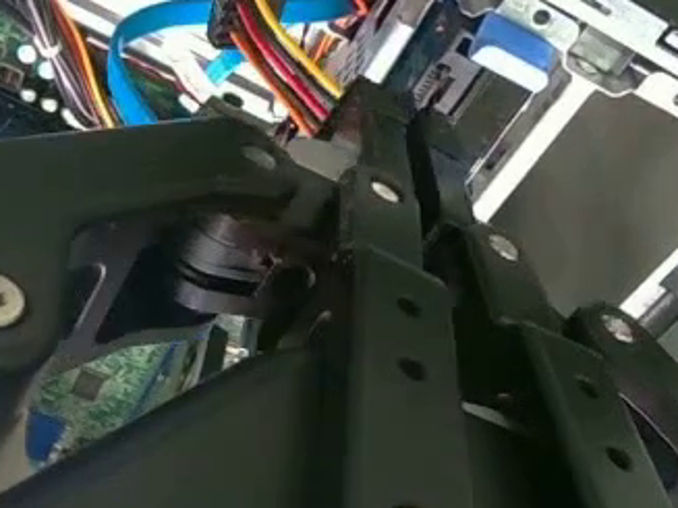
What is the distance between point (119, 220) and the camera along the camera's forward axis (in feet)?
0.31

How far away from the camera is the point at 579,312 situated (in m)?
0.12

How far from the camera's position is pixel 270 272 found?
115 mm

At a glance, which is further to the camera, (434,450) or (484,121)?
(484,121)

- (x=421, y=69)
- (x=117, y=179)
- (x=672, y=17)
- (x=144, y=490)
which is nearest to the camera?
(x=144, y=490)

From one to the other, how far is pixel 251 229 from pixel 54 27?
184 millimetres

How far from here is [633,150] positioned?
25.0 cm

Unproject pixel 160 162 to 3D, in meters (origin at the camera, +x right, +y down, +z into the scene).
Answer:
(-0.022, -0.012, 0.103)

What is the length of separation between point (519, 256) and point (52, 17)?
19.1 cm

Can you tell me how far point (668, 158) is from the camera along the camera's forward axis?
21.9 centimetres

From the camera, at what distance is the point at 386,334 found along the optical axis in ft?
0.29

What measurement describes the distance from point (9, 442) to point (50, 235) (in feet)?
0.07

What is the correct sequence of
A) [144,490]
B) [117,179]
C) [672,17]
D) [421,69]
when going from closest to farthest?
[144,490] → [117,179] → [672,17] → [421,69]

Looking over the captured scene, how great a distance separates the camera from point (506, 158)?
0.623ft

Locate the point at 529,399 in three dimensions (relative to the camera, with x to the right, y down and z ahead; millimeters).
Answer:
(23, 17, 99)

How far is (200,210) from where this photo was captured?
10.4cm

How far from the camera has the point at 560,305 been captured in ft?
0.78

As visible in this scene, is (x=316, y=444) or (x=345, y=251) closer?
(x=316, y=444)

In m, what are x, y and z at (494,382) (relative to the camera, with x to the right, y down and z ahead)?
(0.021, 0.017, 0.111)

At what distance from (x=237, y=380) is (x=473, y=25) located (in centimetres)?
11.2

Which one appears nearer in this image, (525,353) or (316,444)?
(316,444)

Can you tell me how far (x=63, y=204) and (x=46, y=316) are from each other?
0.056 feet

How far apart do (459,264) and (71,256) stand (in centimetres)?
6.3
